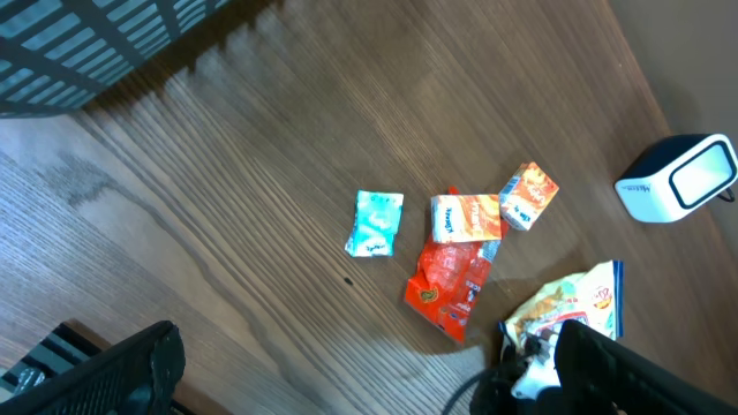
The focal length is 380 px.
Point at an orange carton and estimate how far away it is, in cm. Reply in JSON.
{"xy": [528, 191], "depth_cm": 46.7}
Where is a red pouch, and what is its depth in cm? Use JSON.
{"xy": [454, 264], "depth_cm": 43.2}
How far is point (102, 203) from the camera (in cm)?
34.4
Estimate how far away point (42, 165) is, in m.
0.33
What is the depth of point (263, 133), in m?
0.38
